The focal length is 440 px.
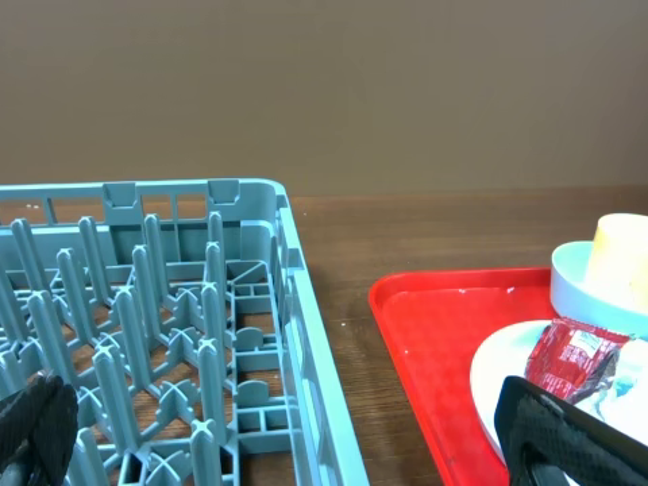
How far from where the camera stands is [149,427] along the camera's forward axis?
0.825ft

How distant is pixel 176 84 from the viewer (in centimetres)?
52.1

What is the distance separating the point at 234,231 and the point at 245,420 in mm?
190

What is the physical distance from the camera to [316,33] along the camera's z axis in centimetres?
52.6

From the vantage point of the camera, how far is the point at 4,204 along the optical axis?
0.544m

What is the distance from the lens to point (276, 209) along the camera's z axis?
37.9 centimetres

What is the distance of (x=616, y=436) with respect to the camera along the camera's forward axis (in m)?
0.070

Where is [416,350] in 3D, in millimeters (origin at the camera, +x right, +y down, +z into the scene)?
(74, 87, 364)

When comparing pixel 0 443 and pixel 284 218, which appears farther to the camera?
pixel 284 218

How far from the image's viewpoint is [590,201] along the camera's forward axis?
26.20 inches

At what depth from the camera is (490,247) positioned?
0.529m

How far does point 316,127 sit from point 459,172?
22.6cm

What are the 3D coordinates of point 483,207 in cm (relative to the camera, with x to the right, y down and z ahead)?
(22.2, -5.0, 63.1)

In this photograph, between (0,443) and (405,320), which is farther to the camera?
(405,320)

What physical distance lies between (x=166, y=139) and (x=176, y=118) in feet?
0.103

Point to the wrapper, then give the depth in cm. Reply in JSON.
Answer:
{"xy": [570, 363], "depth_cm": 31.0}

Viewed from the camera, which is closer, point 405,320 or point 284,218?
point 284,218

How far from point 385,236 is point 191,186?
0.248 m
